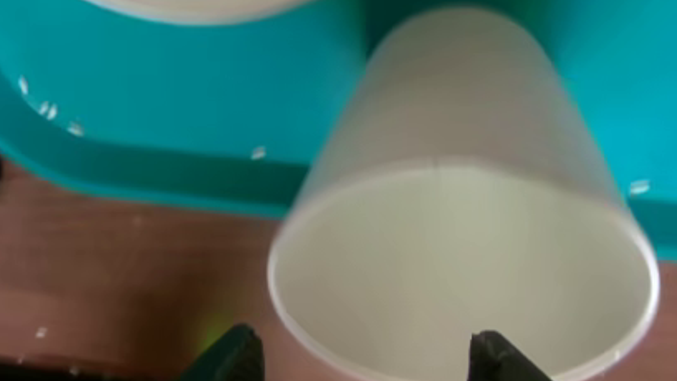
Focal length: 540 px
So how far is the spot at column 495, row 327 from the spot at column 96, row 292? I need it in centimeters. 23.7 centimeters
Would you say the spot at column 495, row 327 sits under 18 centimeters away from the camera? yes
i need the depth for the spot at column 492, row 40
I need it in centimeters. 13.1 centimeters
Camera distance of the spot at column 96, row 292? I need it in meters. 0.297 meters
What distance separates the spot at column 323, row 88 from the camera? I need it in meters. 0.180 meters
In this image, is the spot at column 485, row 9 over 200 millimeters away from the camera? no
